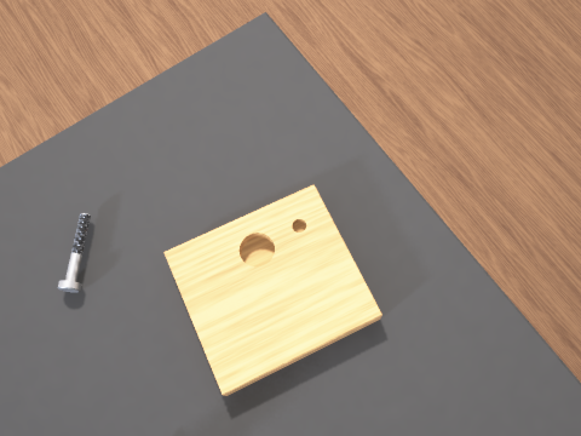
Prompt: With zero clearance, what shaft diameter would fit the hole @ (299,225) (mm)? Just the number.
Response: 8

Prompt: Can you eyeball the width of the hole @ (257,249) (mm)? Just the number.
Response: 19

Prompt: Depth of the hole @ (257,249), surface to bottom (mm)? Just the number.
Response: 8

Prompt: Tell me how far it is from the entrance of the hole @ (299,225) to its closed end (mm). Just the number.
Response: 5

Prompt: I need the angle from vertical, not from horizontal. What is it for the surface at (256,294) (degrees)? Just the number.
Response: 90

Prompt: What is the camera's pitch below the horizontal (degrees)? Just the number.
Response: 70

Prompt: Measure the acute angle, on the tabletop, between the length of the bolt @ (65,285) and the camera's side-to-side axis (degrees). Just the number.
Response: 85

